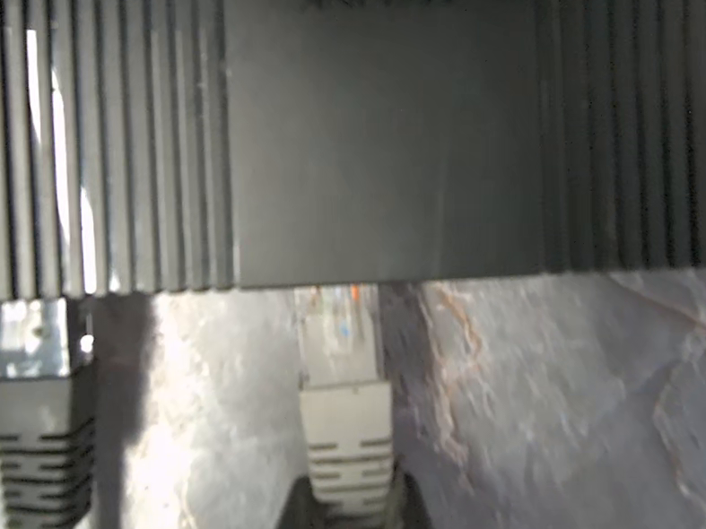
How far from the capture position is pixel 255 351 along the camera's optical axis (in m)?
0.105

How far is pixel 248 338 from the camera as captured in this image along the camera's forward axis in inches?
4.14

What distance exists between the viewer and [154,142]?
0.235ft

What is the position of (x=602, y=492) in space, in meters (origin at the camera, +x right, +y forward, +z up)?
(0.042, 0.110, -0.035)

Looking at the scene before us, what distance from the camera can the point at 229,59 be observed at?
0.069m

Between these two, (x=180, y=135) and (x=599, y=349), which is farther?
(x=599, y=349)

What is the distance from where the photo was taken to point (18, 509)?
0.094 metres

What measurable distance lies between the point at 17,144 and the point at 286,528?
0.058 m

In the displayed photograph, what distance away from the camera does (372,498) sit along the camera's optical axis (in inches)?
3.57

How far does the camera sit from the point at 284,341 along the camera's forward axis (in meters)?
0.105

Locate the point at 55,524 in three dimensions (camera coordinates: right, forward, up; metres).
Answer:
(-0.044, 0.095, -0.035)

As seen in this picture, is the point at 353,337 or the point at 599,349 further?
the point at 599,349

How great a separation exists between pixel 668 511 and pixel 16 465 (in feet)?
0.342

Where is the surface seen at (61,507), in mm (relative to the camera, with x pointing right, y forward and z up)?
(-43, 94, -33)

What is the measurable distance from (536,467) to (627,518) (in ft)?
0.057

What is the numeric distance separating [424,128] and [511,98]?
0.036 ft

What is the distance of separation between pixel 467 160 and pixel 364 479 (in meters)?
0.045

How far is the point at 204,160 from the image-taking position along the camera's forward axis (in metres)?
0.071

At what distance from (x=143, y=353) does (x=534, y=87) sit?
75mm

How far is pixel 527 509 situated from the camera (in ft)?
0.361
